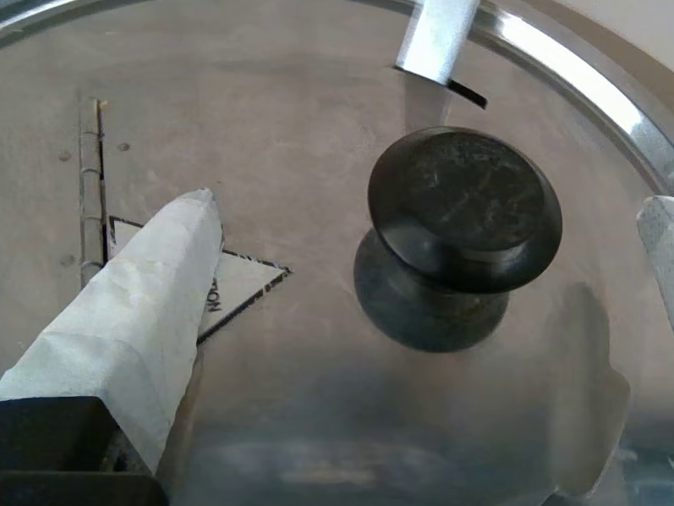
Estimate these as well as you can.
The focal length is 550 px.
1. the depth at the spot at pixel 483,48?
19.2 centimeters.
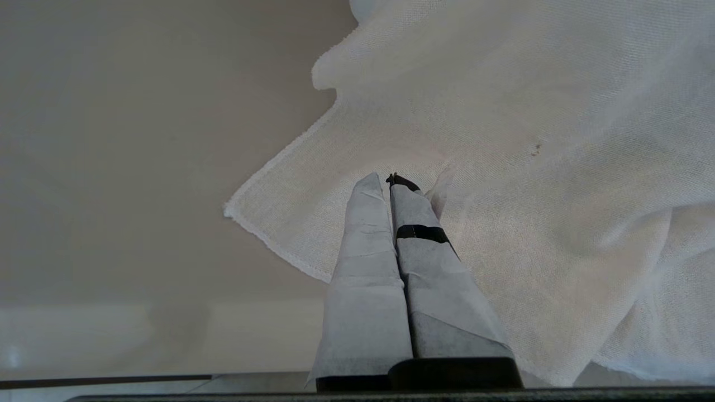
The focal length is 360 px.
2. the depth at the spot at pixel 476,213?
18.5 centimeters.
